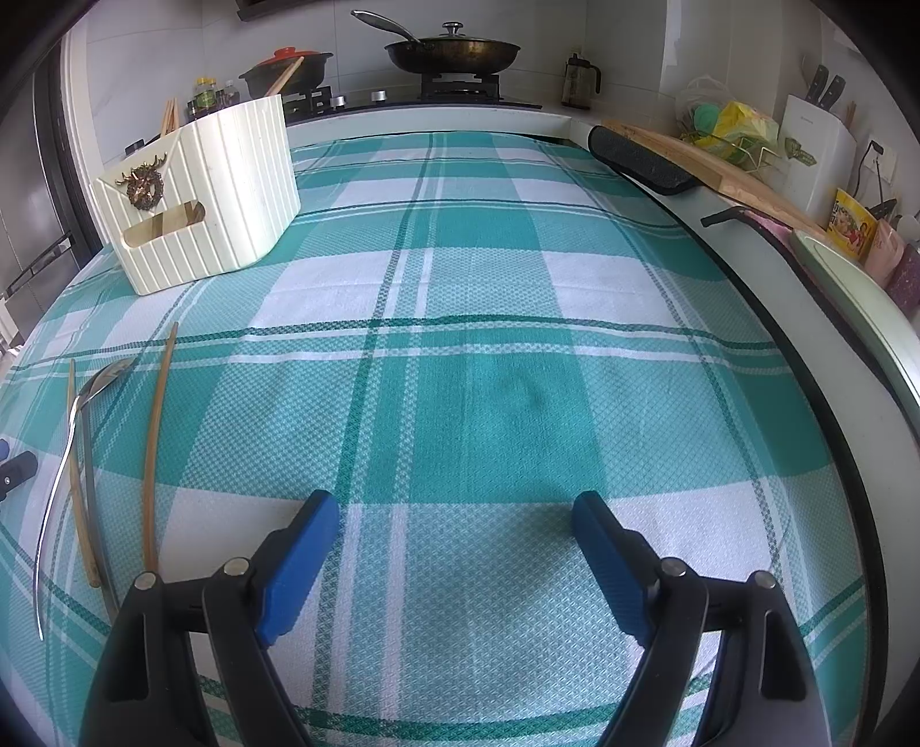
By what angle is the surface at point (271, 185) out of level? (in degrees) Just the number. 90
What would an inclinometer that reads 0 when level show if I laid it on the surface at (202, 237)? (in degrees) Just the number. 90
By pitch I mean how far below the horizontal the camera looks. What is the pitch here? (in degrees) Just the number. 49
